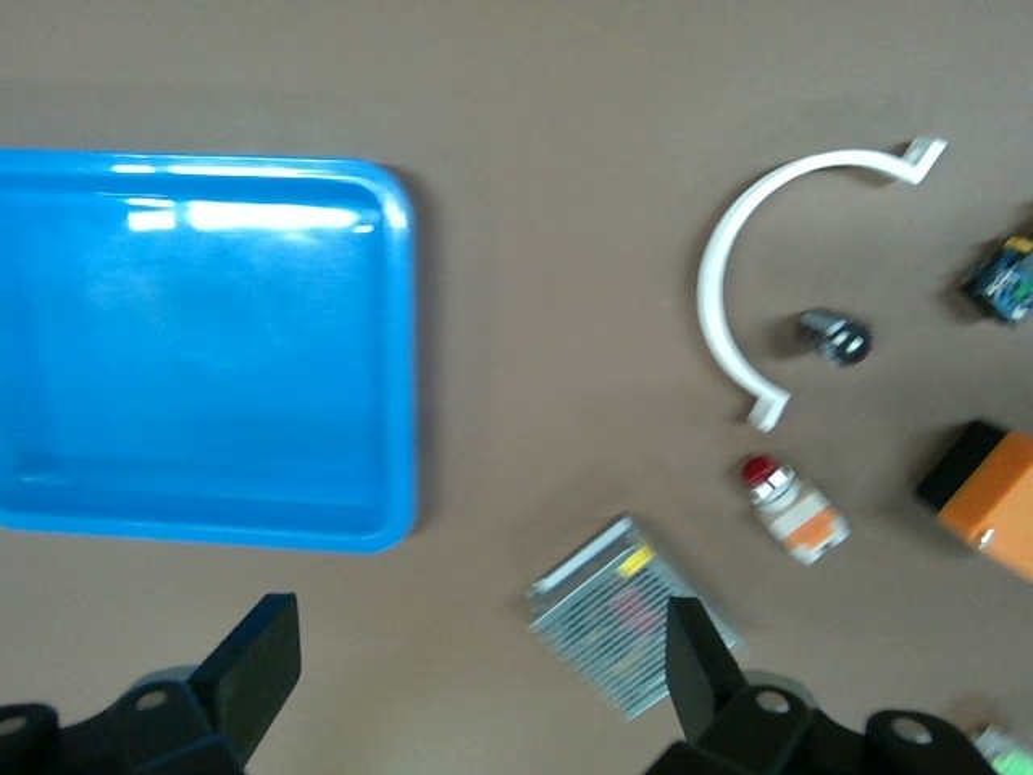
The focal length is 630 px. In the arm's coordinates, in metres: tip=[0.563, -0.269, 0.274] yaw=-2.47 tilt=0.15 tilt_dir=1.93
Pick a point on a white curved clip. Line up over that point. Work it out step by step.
White curved clip: at (909, 168)
Spot straight below the gripper: (525, 391)
Error right in the picture ≈ 0.230 m
Error up in the picture ≈ 0.139 m
Picture right, in the arm's axes = (cos(yaw), sin(yaw)) = (cos(-2.47), sin(-2.47)) = (-0.783, -0.622)
Picture up, in the arm's axes = (-sin(yaw), cos(yaw)) = (0.622, -0.783)
Move = error right × picture right + error up × picture up = 0.230 × (-0.783, -0.622) + 0.139 × (0.622, -0.783) = (-0.094, -0.252) m
New position = tip + move = (0.563, -0.269) + (-0.094, -0.252) = (0.469, -0.521) m
Length of the move = √((-0.094)² + (-0.252)²) = 0.269 m
Lined up to begin with (within 0.02 m)? 0.269 ≥ 0.02, so no
